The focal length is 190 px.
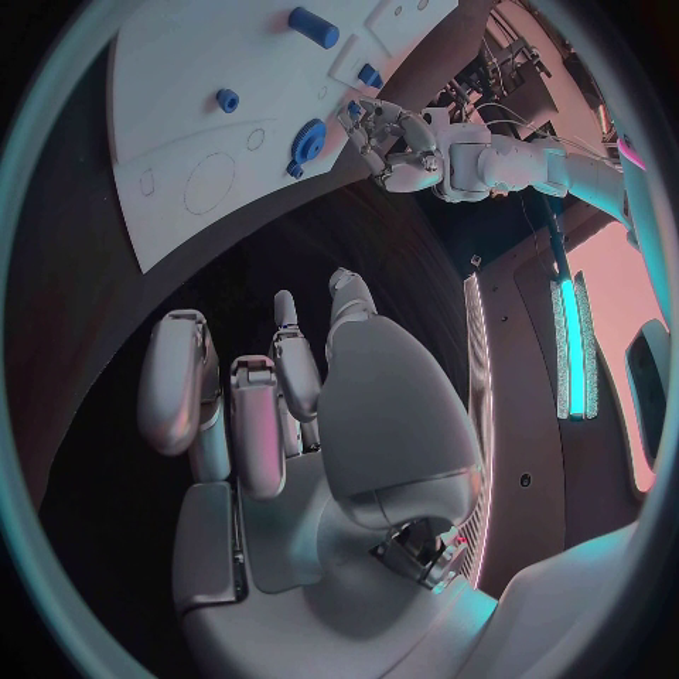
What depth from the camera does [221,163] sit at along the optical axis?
0.163 metres

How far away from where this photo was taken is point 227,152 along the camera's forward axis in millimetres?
157

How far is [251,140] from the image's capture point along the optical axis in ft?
0.575
